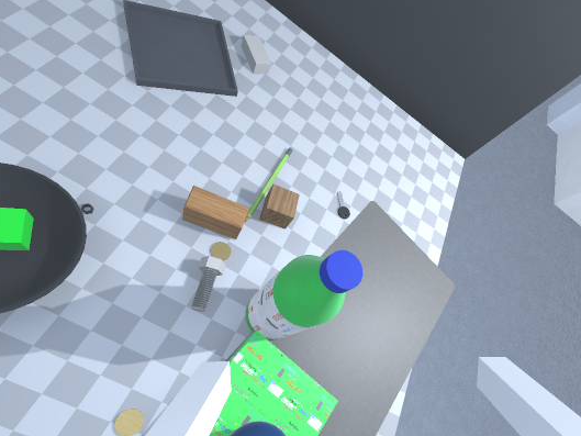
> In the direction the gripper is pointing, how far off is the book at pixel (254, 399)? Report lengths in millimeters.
180 mm.
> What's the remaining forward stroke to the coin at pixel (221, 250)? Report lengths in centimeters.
26.5 cm.
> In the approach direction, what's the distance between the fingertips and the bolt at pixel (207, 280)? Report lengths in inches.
8.9 in.
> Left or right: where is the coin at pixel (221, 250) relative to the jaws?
Left.
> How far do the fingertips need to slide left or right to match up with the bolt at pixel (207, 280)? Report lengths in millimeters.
Left 142 mm.
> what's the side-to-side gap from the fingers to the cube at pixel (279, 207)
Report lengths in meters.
Left 0.067 m.
